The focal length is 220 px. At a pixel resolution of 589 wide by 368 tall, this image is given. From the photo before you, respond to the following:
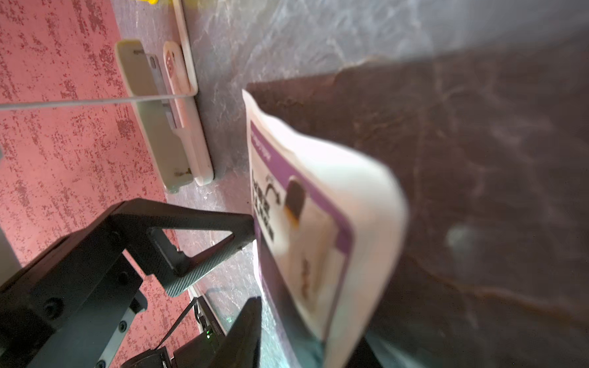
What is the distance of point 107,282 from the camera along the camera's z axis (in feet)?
0.390

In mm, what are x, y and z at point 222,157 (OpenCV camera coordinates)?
(-51, -18, 158)

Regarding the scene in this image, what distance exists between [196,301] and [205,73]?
0.424m

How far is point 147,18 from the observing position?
225 millimetres

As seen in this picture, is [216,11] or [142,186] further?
[142,186]

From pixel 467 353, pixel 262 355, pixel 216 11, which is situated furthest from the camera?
pixel 262 355

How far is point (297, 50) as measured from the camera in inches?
2.98

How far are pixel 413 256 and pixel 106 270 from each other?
14.3 cm

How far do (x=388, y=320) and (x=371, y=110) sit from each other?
0.064 m

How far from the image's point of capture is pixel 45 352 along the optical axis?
86 millimetres

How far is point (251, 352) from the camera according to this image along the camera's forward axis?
0.246 ft

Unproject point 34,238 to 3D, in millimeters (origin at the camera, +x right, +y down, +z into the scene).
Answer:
(-516, 101, 431)

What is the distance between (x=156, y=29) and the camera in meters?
0.210

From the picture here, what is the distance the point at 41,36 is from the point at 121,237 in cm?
55.0

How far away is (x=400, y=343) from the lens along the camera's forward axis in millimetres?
74

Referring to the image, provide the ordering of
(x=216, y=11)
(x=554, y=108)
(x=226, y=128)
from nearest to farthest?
(x=554, y=108), (x=216, y=11), (x=226, y=128)

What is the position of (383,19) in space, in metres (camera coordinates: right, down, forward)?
(0.021, -0.036, 0.052)

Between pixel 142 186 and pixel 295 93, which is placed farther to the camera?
pixel 142 186

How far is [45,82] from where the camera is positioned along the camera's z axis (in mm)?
416

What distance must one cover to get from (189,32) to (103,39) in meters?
0.498

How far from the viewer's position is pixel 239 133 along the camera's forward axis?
0.416 feet

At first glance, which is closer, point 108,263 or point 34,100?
point 108,263

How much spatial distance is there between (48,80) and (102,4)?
183 millimetres
